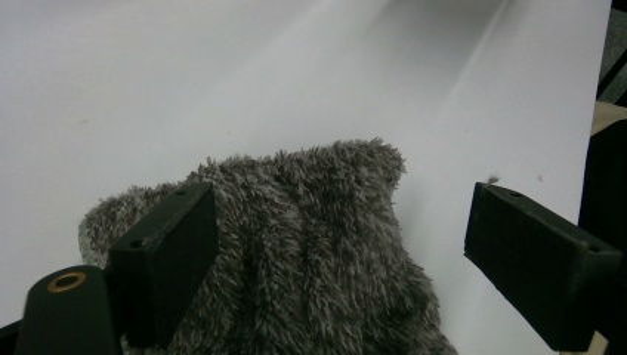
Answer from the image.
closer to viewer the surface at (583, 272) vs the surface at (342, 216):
surface at (583, 272)
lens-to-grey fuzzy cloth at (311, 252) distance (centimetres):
11
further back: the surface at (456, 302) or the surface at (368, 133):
surface at (368, 133)
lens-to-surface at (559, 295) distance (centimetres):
7
